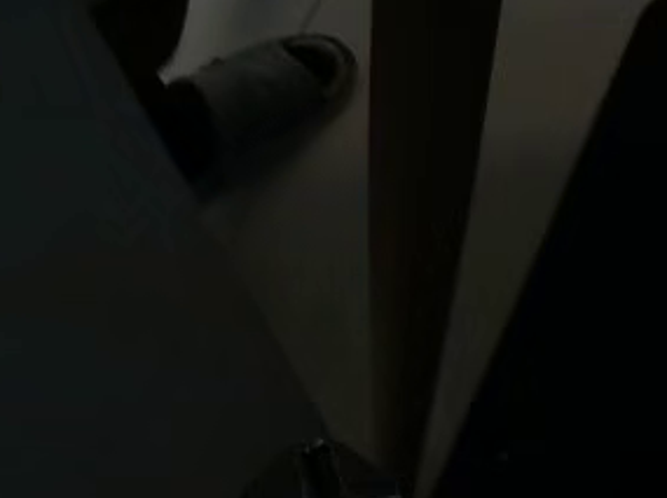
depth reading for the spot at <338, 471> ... 9 cm.
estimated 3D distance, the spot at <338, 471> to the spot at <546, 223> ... 69 cm.
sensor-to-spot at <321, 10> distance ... 92 cm.
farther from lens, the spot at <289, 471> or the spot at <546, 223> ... The spot at <546, 223>.
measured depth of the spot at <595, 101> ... 81 cm.
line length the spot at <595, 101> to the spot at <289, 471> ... 77 cm.
